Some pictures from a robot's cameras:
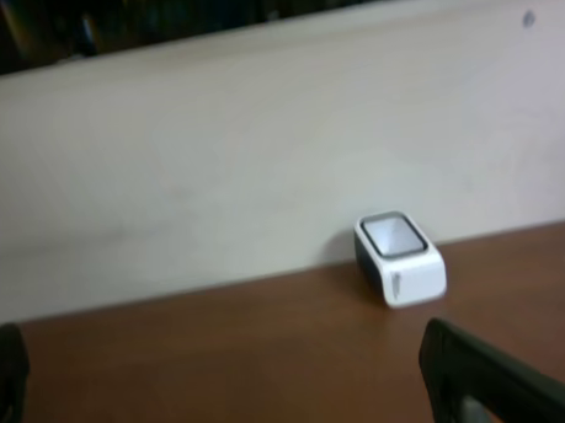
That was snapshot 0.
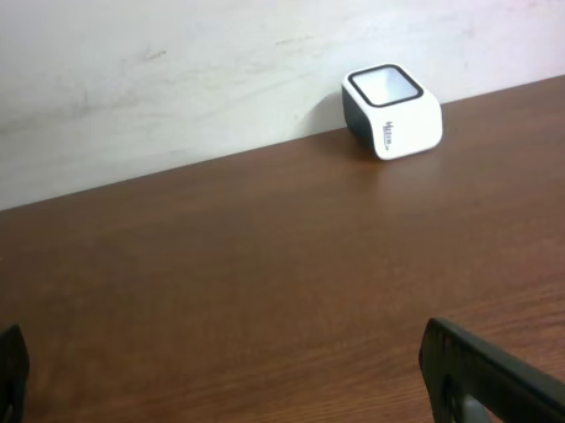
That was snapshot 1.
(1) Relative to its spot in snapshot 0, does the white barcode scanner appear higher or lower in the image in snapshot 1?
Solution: higher
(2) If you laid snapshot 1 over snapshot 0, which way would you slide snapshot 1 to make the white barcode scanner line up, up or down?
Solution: down
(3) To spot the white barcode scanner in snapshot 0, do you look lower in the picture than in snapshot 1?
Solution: yes
